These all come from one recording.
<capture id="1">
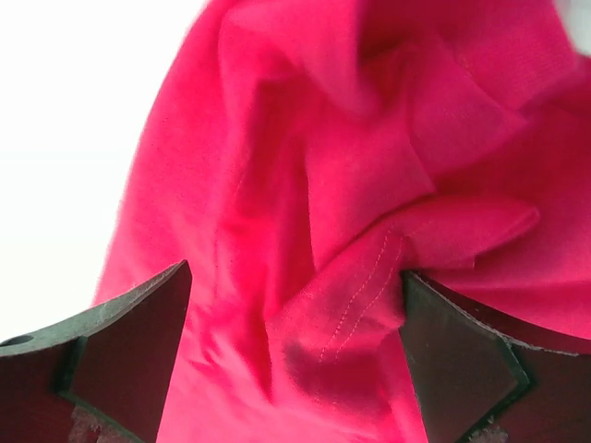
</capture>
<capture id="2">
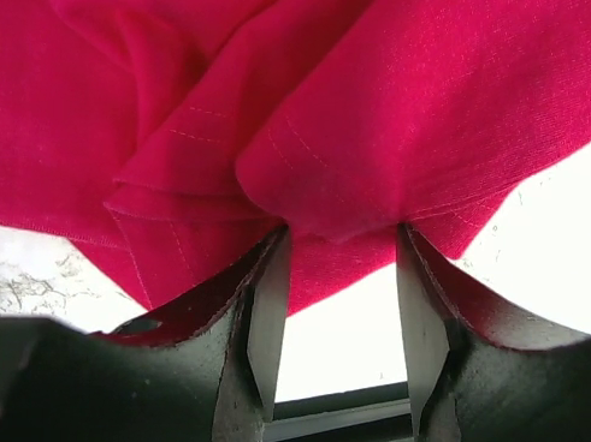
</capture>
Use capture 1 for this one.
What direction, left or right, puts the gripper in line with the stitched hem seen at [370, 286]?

I'm going with right.

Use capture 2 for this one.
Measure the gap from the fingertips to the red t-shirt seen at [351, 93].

I'd put it at 0.056 meters.

